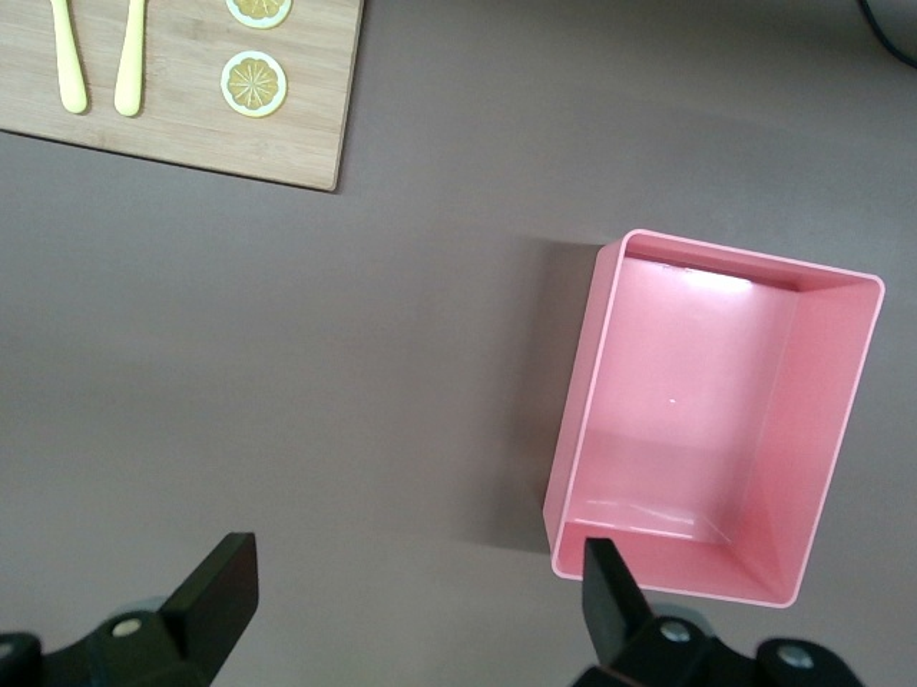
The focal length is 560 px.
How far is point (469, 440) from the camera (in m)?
0.596
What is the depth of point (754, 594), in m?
0.540
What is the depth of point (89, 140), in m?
0.525
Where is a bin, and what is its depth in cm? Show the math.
Position in the image: (581, 417)
Edge pixels: (568, 395), (837, 452)
Apparent size = √((837 − 568)² + (452 − 395)²) = 275 px
Actual size ≈ 25.2 cm
Depth = focal length × actual size / apparent size = 560 × 25.2 / 275 = 51.3 cm
